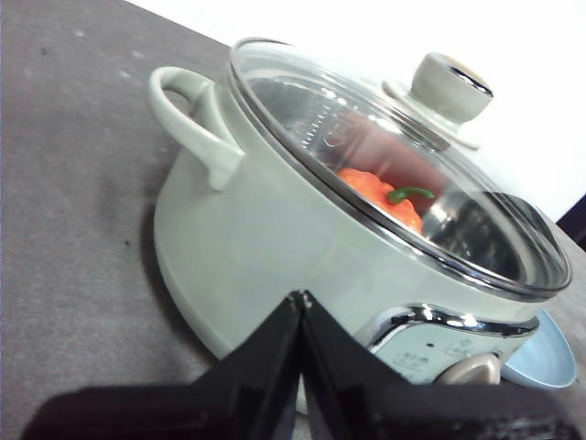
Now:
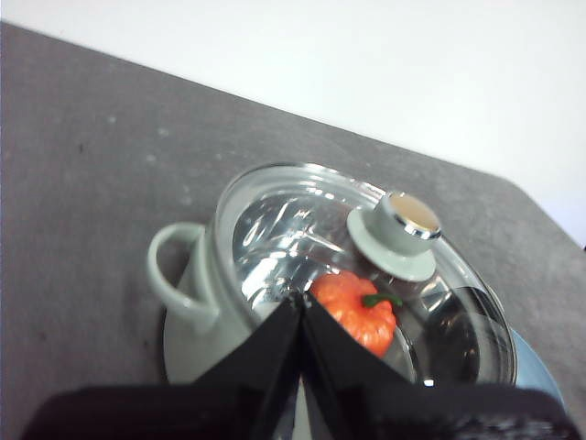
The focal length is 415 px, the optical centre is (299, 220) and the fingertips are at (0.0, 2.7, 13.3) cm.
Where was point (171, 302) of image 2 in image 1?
[185, 132]
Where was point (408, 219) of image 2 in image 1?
[464, 72]
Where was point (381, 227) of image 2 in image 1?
[429, 83]
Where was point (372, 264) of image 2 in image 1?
[414, 130]
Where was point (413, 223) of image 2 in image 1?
[469, 76]
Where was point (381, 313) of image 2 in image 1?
[405, 210]
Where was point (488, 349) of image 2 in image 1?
[527, 254]
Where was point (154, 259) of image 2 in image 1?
[158, 86]
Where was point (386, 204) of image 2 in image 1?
[437, 57]
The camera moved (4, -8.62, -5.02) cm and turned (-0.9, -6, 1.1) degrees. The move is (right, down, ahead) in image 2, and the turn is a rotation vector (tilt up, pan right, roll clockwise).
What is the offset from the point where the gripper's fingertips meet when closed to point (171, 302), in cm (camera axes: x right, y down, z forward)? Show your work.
Same point in image 1: (185, 132)
Lens distortion: small
Corrected for the turn = (185, 132) rotated by (0.9, 6, -1.1) degrees = (229, 129)
Disparity in y = 129 - 302 = -173 px
Pixels from centre = 129 - 220 = -91 px
Depth = (focal length × move down - pixels from centre × move ahead) / disparity = (415 × (-8.62) - (-91) × (-5.02)) / (-173) = (-3577.3 - 456.82) / (-173) = -4034.12 / (-173) = 23.3 cm
Right of the camera = (x - centre x) × depth / focal length = (171 - 299) × 23.3 / 415 = -7.2 cm
Down from the camera = (y - centre y) × depth / focal length = (302 - 220) × 23.3 / 415 = 4.6 cm
Offset = (right, down, depth) - fingertips = (-7.2, 4.6, 23.3) - (0.0, 2.7, 13.3) = (-7.2, 1.9, 10.0) cm
If I closed now, would that point be between the fingertips? no
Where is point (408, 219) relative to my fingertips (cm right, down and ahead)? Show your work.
Same point in image 1: (464, 72)
Lens distortion: small
Corrected for the turn = (464, 72) rotated by (0.9, 6, -1.1) degrees = (515, 53)
Disparity in y = 53 - 219 = -166 px
Pixels from centre = 53 - 220 = -167 px
Depth = (focal length × move down - pixels from centre × move ahead) / disparity = (415 × (-8.62) - (-167) × (-5.02)) / (-166) = (-3577.3 - 838.34) / (-166) = -4415.64 / (-166) = 26.6 cm
Right of the camera = (x - centre x) × depth / focal length = (408 - 299) × 26.6 / 415 = 7.0 cm
Down from the camera = (y - centre y) × depth / focal length = (219 - 220) × 26.6 / 415 = -0.1 cm
Offset = (right, down, depth) - fingertips = (7.0, -0.1, 26.6) - (0.0, 2.7, 13.3) = (7.0, -2.8, 13.3) cm
If I closed now, would that point be between the fingertips? no
